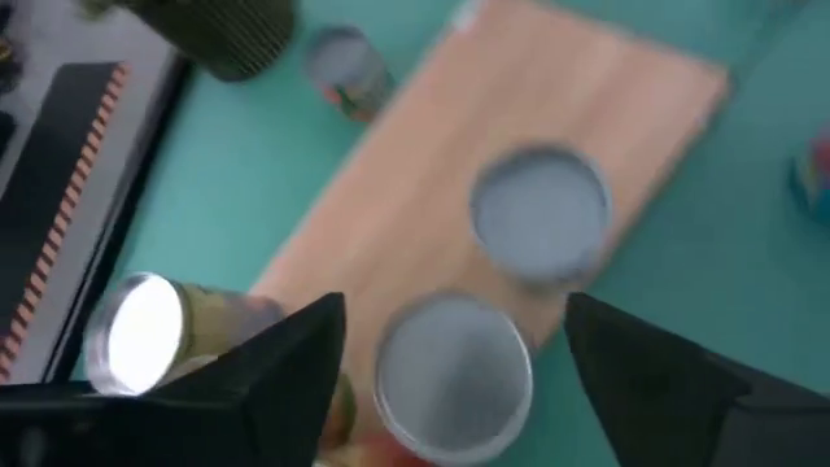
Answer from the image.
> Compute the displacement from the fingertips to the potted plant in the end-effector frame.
Travel 19.0cm left, 10.3cm up and 33.8cm forward.
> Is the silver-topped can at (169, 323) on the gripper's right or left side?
The answer is left.
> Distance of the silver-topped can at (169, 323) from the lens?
Approximately 22.6cm.
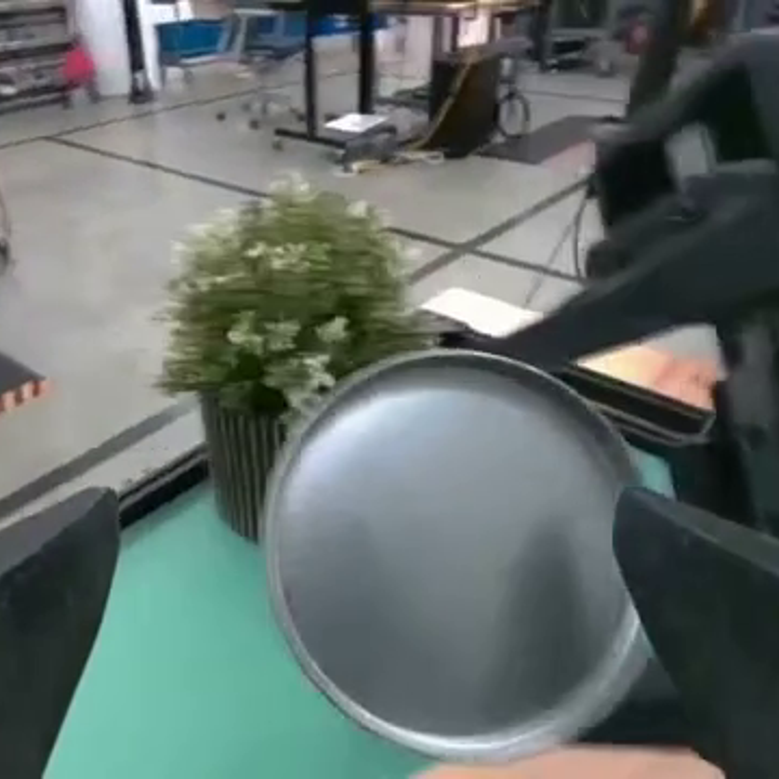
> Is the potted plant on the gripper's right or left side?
The answer is left.
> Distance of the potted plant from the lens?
Approximately 39.2cm.
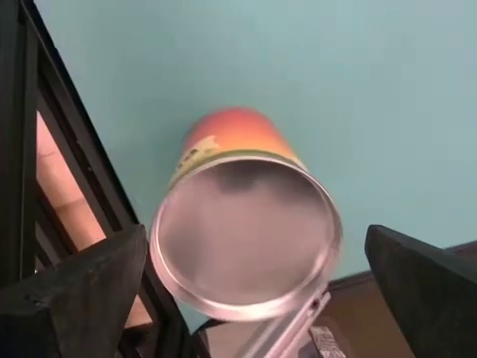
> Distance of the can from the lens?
Approximately 11.9cm.
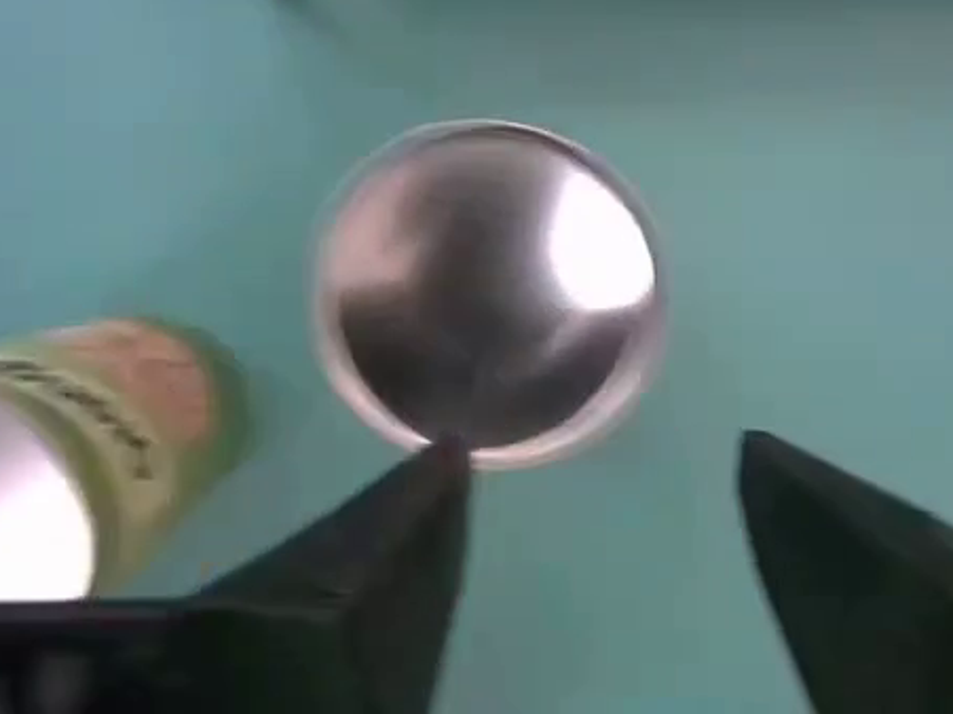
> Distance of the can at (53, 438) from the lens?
Approximately 13.5cm.
